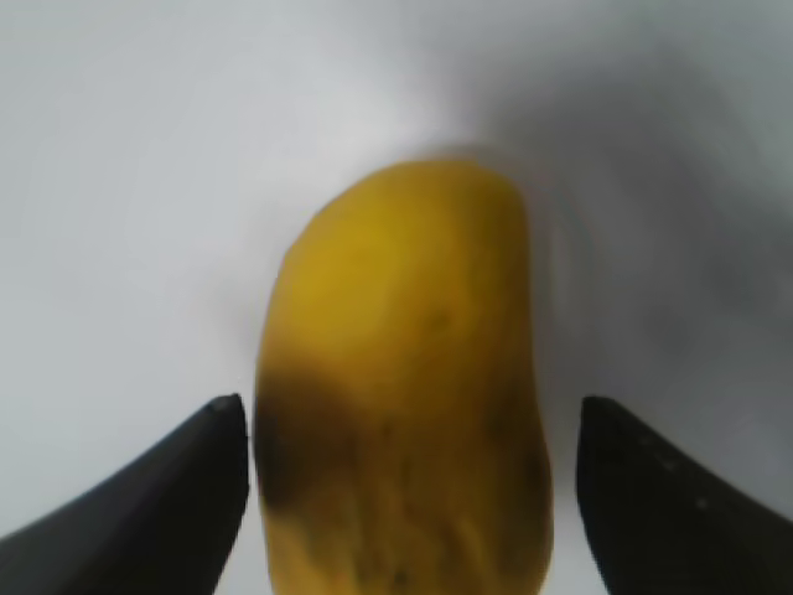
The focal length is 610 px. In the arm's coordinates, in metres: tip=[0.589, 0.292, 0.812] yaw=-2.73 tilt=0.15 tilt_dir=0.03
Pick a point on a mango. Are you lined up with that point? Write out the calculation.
Mango: at (403, 397)
Where the gripper would land: (410, 457)
Error right in the image ~ 0.000 m
Error up in the image ~ 0.017 m
Image right, in the arm's axes = (cos(yaw), sin(yaw)) = (cos(-2.73), sin(-2.73)) = (-0.916, -0.400)
Image up, in the arm's axes = (-sin(yaw), cos(yaw)) = (0.400, -0.916)
Move = error right * image right + error up * image up = 0.000 * (-0.916, -0.400) + 0.017 * (0.400, -0.916) = (0.007, -0.016) m
New position = tip + move = (0.589, 0.292) + (0.007, -0.016) = (0.596, 0.276) m
Length of the move = sqrt(0.007**2 + (-0.016)**2) = 0.017 m
Lined up (within 0.02 m)? 0.017 < 0.02, so yes
